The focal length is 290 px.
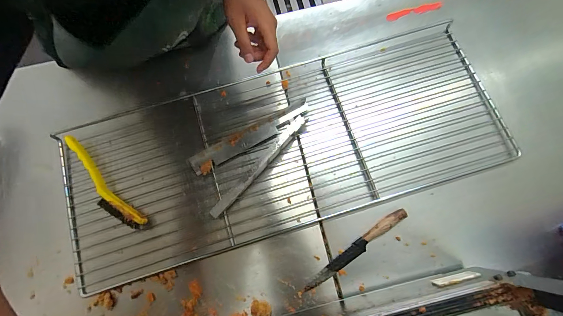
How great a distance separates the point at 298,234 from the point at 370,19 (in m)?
0.472

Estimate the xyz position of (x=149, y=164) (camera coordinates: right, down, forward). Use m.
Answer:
(-0.262, 0.013, 0.570)

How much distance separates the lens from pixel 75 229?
20.33 inches

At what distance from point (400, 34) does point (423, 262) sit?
462 mm

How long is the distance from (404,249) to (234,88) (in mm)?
440

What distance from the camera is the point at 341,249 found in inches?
19.59

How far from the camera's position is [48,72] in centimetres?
55.1

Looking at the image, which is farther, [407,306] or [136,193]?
[136,193]

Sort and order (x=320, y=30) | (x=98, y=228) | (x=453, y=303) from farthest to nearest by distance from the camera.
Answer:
(x=320, y=30), (x=98, y=228), (x=453, y=303)

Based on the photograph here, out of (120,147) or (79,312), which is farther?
(120,147)

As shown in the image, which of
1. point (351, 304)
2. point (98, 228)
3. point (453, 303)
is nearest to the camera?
point (453, 303)

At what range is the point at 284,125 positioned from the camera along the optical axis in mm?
558

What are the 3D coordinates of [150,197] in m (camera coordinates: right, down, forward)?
(-0.250, 0.076, 0.546)

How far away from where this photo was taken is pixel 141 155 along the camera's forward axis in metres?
0.571

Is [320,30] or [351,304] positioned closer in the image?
[351,304]

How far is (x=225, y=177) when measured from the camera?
0.532 meters

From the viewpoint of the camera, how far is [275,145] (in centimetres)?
53.9

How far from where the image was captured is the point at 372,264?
19.46 inches

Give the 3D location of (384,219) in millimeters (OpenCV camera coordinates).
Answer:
(177, 106, 497)

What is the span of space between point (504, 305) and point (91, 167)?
65.5 cm

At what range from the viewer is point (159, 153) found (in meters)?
0.580

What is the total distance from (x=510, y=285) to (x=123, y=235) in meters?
0.581

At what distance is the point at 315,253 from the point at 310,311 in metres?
0.092
